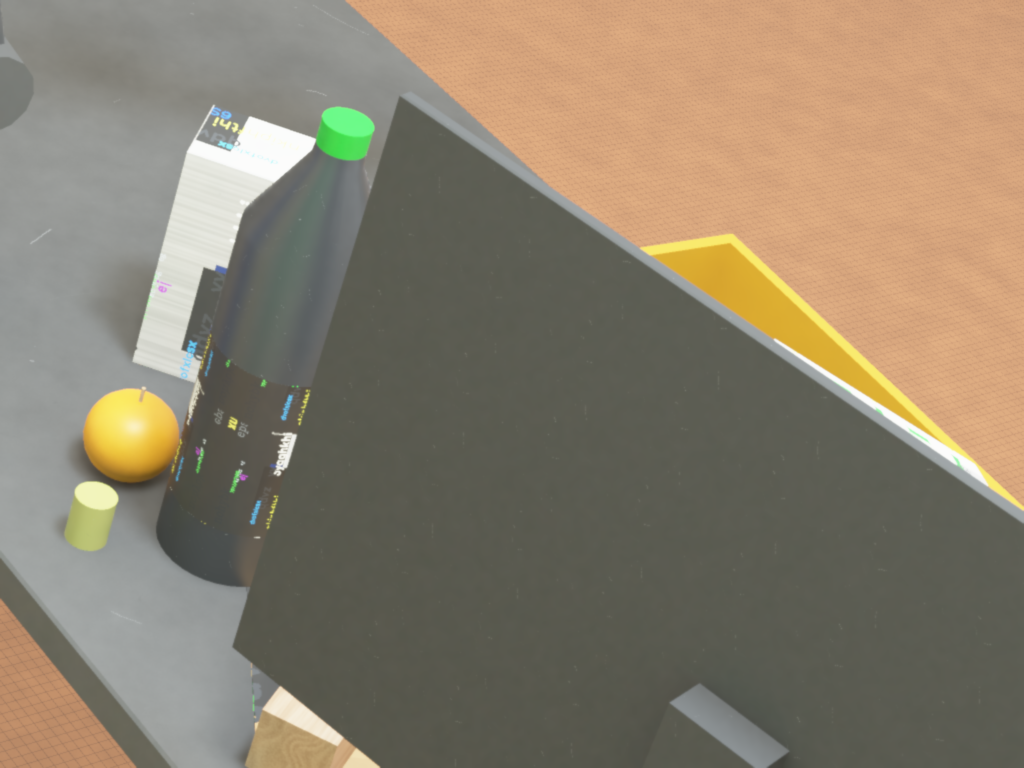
Prompt: how far away is point <881, 332> from the camera in this shot
Response: Roughly 3.99 m

Prompt: Given point <499, 582> and the cylinder at <91, 516>, return the one closer to the camera.
Response: Point <499, 582>

Prompt: How far is the bottle at <264, 355> from where the picture was taken?
Response: Roughly 1.73 m

Prompt: depth from camera for point <177, 466>
Response: Roughly 1.81 m

Prompt: Farther one, point <721, 522> or point <522, 28>?
Response: Point <522, 28>

